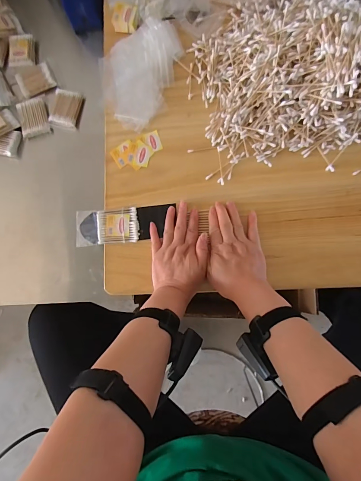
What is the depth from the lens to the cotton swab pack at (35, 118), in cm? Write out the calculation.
Edges: (30, 99), (39, 136)
True size parallel to the image plane ≈ 8.1 cm
Apparent size = √((39 - 30)² + (136 - 99)²) = 38 px
Focal length ≈ 290 px
Distance = focal length × true size / apparent size = 290 × 8.1 / 38 = 61.8 cm
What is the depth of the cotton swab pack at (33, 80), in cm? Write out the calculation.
Edges: (19, 87), (52, 72)
True size parallel to the image plane ≈ 7.7 cm
Apparent size = √((52 - 19)² + (87 - 72)²) = 36 px
Distance = focal length × true size / apparent size = 290 × 7.7 / 36 = 62.0 cm
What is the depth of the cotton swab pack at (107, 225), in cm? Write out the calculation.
Edges: (76, 229), (139, 225)
True size parallel to the image plane ≈ 11.4 cm
Apparent size = √((139 - 76)² + (229 - 225)²) = 63 px
Distance = focal length × true size / apparent size = 290 × 11.4 / 63 = 52.5 cm
